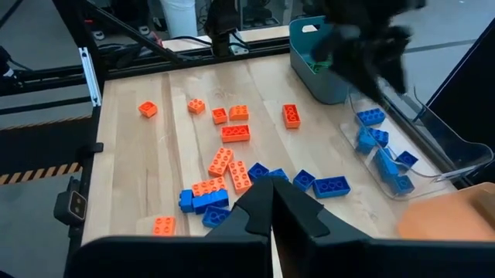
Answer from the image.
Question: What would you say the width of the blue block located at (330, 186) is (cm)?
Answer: 3.7 centimetres

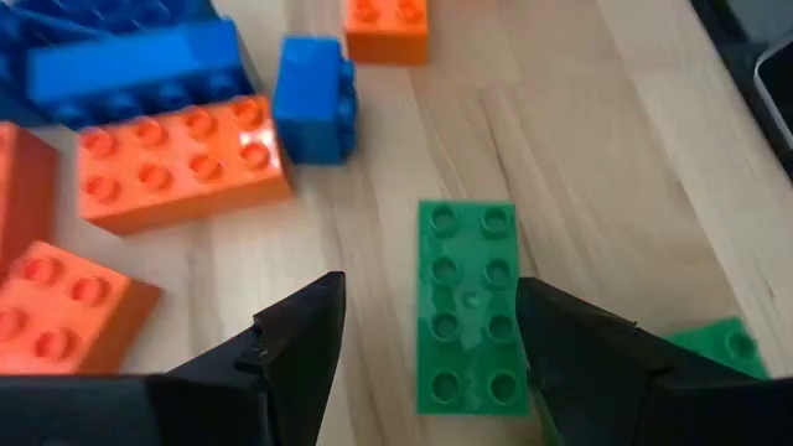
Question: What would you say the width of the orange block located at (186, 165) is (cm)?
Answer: 3.5 centimetres

